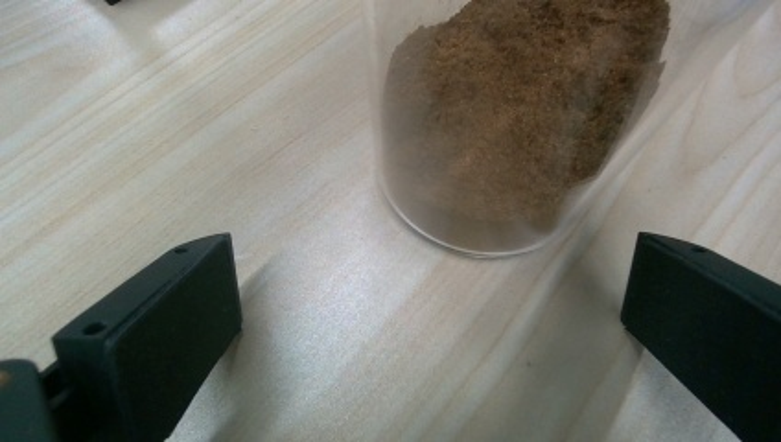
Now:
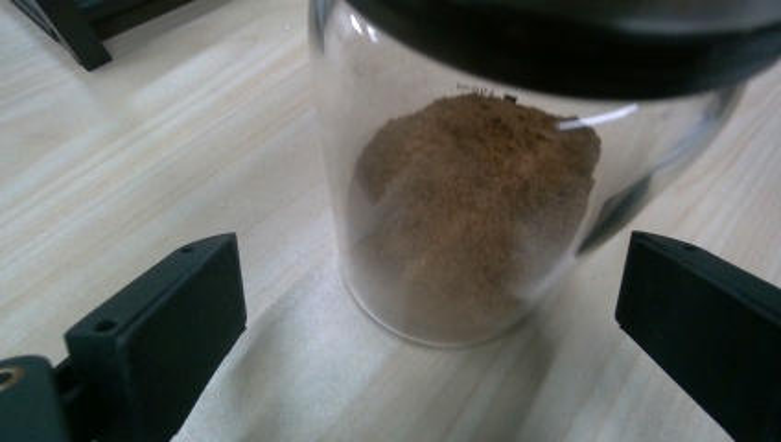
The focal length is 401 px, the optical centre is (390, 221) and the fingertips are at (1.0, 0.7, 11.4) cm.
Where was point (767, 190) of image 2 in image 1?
out of view
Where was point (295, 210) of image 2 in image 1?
[328, 130]
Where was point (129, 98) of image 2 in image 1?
[153, 29]
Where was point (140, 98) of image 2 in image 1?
[164, 29]
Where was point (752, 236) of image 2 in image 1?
out of view
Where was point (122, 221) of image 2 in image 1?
[153, 146]
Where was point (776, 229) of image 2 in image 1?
out of view
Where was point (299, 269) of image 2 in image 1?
[334, 186]
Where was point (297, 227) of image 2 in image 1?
[331, 145]
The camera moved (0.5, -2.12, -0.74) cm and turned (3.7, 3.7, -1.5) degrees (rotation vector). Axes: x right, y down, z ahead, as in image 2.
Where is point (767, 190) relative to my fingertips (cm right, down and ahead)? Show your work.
Match in image 1: out of view, so can't triangulate
Depth by eye ≈ 16.5 cm
Right of the camera = (x − centre x) × depth ÷ focal length = (767 − 390) × 16.5 ÷ 401 = 15.5 cm
Down from the camera = (y − centre y) × depth ÷ focal length = (190 − 221) × 16.5 ÷ 401 = -1.3 cm
Offset = (right, down, depth) − fingertips = (15.5, -1.3, 16.5) − (1.0, 0.7, 11.4) = (14.5, -2.0, 5.1) cm
Would the fingertips close on that exact spot? no
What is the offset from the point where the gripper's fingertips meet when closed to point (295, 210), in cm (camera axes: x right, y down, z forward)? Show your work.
Match in image 1: (328, 130)
Lens distortion: small
Without the rotation = (328, 130) rotated by (-3.7, -3.7, 1.5) degrees = (304, 154)
Disparity in y = 154 − 210 = -56 px
Pixels from centre = 154 − 221 = -67 px
Depth = (focal length × move down − pixels from centre × move ahead) ÷ disparity = (401 × (-2.12) − (-67) × (-0.74)) ÷ (-56) = (-850.12 − 49.58) ÷ (-56) = -899.7 ÷ (-56) = 16.1 cm
Right of the camera = (x − centre x) × depth ÷ focal length = (295 − 390) × 16.1 ÷ 401 = -3.8 cm
Down from the camera = (y − centre y) × depth ÷ focal length = (210 − 221) × 16.1 ÷ 401 = -0.4 cm
Offset = (right, down, depth) − fingertips = (-3.8, -0.4, 16.1) − (1.0, 0.7, 11.4) = (-4.8, -1.1, 4.7) cm
Would the fingertips close on that exact spot? no
